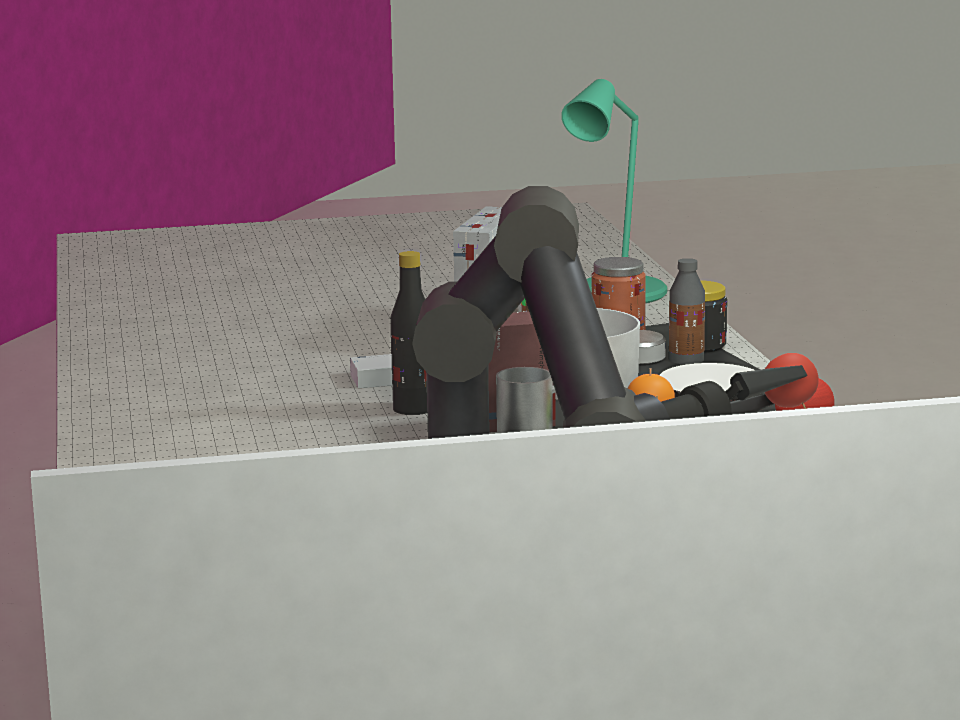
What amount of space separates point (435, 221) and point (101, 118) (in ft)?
7.608

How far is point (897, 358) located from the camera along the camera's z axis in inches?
216.84

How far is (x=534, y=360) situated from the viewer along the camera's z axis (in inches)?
112.00

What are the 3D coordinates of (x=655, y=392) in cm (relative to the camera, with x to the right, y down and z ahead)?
(24.5, 4.5, 286.6)

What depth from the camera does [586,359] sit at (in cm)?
246.3

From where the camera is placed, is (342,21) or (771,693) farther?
(342,21)

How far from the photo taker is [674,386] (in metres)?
3.016

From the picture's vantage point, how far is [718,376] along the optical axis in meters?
3.062

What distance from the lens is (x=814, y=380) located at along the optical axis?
2.614m

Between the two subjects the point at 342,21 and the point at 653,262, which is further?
the point at 342,21

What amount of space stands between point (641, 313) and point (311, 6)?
431.7 cm

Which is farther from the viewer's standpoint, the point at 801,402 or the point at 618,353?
the point at 618,353

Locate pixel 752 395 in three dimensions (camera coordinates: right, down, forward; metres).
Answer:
(0.336, 0.044, 2.528)

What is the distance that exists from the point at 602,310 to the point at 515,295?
1.783ft

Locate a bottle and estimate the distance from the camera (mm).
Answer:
(402, 336), 2910 mm

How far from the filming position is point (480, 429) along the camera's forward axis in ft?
8.678

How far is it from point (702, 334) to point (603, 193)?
4435 millimetres

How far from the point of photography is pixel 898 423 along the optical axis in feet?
7.596
